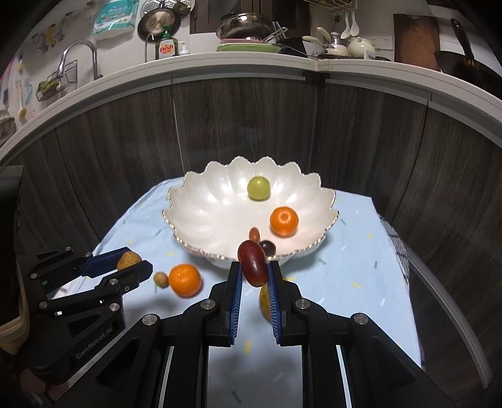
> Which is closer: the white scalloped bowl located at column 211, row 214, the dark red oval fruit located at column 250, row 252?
dark red oval fruit
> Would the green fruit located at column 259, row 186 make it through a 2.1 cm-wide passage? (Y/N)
N
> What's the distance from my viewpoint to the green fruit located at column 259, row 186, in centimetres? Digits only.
37.3
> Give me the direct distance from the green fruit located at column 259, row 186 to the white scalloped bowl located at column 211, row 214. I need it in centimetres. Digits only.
10.6
